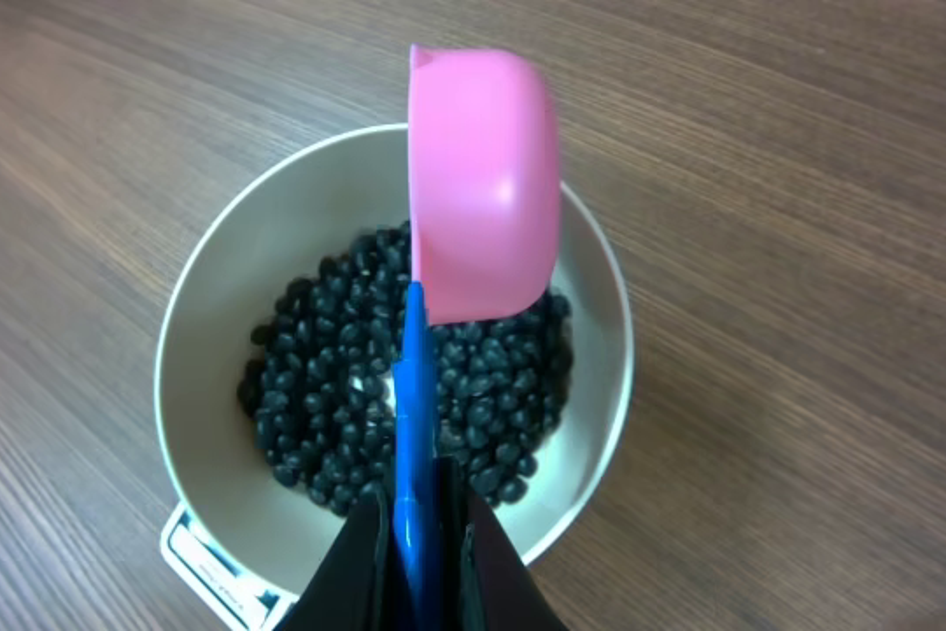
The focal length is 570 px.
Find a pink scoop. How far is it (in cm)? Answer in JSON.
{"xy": [486, 176], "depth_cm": 12.9}
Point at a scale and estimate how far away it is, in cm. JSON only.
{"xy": [232, 589], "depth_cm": 26.8}
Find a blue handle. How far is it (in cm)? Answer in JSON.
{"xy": [416, 368], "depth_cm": 9.6}
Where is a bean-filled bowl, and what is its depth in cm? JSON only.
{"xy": [275, 418], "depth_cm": 23.1}
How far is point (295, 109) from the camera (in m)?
0.360
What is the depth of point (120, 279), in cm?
36.1
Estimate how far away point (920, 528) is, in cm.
21.9
